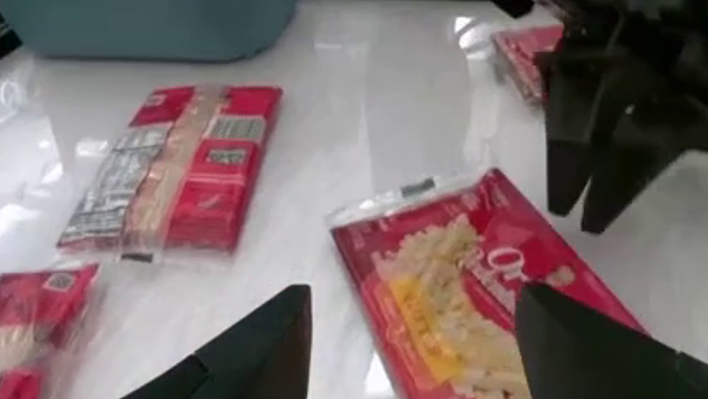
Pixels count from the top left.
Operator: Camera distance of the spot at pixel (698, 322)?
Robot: 0.247 m.
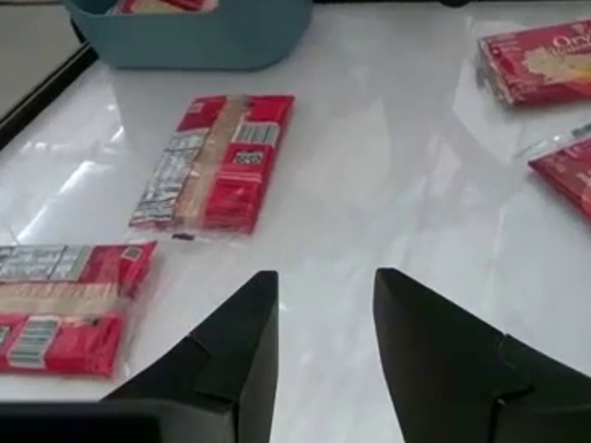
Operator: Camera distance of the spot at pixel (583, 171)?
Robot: 0.346 m.
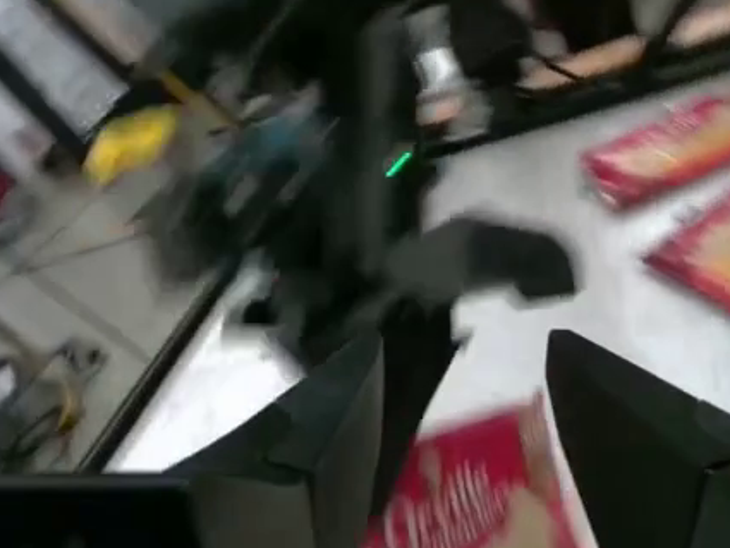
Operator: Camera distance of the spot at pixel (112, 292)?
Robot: 3.444 m.
